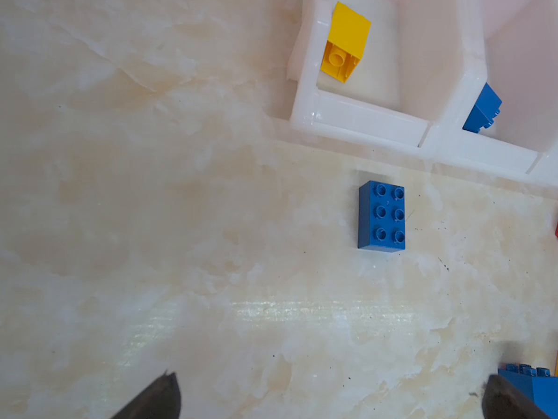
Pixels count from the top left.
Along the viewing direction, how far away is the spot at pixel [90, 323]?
197 mm.
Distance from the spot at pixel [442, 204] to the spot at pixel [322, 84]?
147 mm.
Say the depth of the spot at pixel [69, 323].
195 mm.
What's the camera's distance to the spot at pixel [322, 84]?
265 mm.
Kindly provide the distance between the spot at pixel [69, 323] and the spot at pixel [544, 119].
385 mm.
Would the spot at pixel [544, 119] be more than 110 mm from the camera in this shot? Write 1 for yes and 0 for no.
1
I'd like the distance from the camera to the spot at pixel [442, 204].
269 mm.
